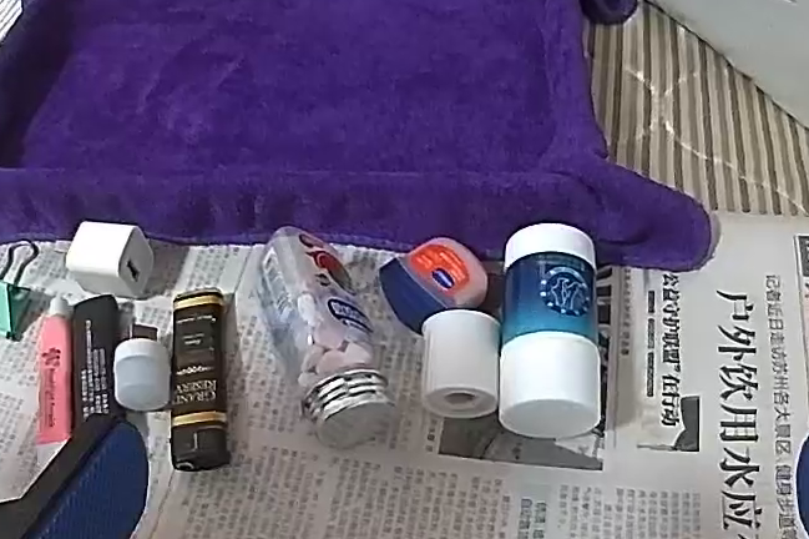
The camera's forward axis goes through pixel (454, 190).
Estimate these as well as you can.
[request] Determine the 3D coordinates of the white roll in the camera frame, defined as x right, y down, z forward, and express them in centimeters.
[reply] (-0.4, 5.7, 26.8)
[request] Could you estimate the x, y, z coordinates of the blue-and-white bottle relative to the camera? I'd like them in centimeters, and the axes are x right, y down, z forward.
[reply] (2.7, 4.4, 26.6)
